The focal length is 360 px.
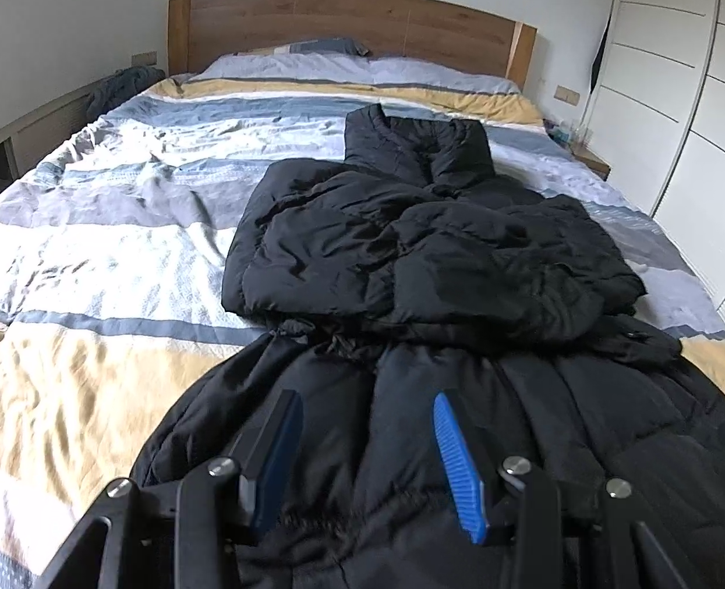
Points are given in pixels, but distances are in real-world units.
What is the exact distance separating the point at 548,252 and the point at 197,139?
0.778 m

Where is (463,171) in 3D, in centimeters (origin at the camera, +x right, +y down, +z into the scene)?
(17.1, -21.2, 57.4)

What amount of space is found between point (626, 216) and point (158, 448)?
3.268 feet

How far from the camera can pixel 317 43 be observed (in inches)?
53.72

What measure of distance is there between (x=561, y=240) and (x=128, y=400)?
1.566 ft

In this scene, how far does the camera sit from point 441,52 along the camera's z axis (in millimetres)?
1450

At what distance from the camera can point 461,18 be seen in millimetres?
1331

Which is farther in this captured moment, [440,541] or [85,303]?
[85,303]

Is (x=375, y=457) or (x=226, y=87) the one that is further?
(x=226, y=87)

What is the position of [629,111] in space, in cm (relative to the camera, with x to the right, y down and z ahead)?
(138.6, -98.0, 131.1)

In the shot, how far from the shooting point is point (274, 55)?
1.289 metres

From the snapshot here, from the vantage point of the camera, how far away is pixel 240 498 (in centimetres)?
6.6

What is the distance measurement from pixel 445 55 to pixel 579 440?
182.0 cm

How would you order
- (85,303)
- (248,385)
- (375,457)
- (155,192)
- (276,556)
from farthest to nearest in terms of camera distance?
(155,192)
(85,303)
(248,385)
(375,457)
(276,556)

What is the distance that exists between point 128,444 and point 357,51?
1.747 metres

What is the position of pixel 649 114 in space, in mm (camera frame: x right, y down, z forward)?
(1397, -902, 1170)

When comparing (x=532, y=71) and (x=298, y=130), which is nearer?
(x=298, y=130)

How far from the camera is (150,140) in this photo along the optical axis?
2.368 ft

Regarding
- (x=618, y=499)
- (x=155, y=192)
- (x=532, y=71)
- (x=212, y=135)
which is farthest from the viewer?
(x=532, y=71)

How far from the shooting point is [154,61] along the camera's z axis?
1396 millimetres

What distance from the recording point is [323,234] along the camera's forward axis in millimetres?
313

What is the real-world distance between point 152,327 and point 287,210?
179 millimetres

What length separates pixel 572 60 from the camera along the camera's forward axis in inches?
57.56
